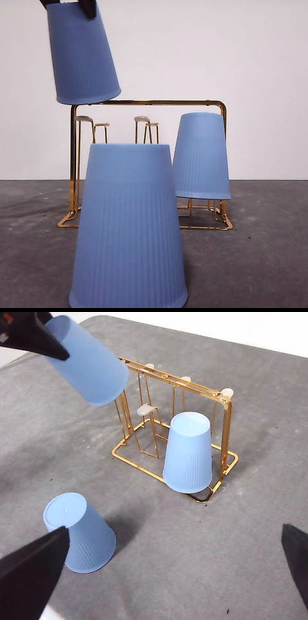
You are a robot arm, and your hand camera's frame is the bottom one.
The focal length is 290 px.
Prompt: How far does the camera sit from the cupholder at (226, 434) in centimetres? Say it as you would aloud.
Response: forty-four centimetres

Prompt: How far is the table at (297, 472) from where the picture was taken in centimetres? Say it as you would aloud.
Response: fifty centimetres

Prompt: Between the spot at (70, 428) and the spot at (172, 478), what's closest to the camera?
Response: the spot at (172, 478)

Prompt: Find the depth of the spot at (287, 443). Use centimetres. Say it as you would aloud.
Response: fifty-four centimetres

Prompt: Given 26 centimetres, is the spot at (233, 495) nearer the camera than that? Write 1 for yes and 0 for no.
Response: 0

